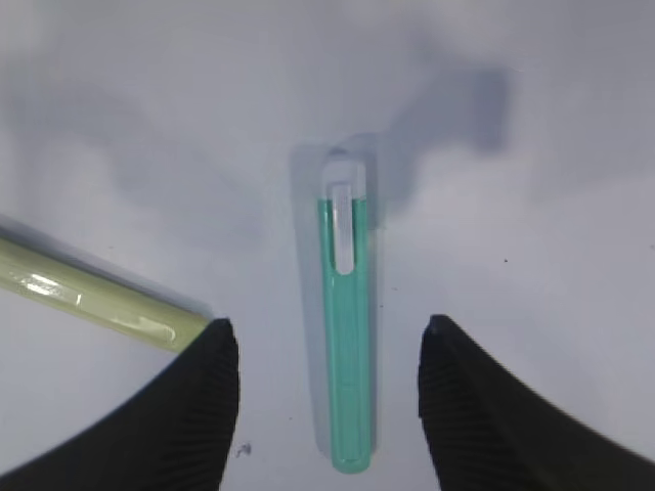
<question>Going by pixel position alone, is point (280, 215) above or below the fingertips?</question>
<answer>above</answer>
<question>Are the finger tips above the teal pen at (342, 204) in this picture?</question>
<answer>no</answer>
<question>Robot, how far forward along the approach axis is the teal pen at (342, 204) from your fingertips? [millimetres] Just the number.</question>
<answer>44</answer>
